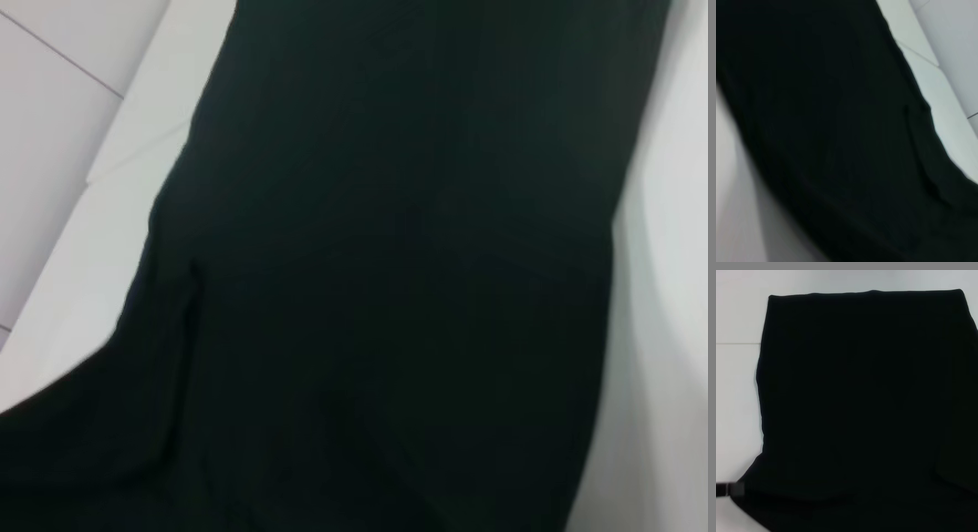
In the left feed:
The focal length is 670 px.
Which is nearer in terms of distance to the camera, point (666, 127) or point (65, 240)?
point (666, 127)

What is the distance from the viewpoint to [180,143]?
76.0 centimetres

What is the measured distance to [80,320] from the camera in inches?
27.77

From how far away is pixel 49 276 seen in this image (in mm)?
877

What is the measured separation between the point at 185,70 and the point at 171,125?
11.8 centimetres

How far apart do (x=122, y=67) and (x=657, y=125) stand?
3.266 feet

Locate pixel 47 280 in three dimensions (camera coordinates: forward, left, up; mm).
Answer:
(876, 406, -17)

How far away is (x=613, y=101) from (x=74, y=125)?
3.011 feet

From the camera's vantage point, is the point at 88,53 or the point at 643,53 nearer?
the point at 643,53

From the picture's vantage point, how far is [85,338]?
0.667 meters

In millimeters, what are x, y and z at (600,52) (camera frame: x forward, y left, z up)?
(346, -123, 110)

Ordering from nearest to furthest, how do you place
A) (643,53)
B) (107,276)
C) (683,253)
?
(683,253)
(643,53)
(107,276)

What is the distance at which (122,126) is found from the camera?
986mm

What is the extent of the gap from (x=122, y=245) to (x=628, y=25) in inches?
21.88

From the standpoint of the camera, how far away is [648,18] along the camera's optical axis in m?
0.335

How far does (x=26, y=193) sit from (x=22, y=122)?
10.4 centimetres

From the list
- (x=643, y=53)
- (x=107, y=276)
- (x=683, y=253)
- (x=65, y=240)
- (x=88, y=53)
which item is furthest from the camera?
(x=88, y=53)

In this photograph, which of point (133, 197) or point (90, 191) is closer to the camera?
point (133, 197)

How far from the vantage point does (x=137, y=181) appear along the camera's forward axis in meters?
0.805

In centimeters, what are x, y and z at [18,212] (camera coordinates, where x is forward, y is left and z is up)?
(96.9, 49.0, 8.0)

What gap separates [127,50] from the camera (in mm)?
1116

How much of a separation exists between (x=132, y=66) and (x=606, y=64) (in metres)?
0.953

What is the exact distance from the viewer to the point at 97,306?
690 millimetres
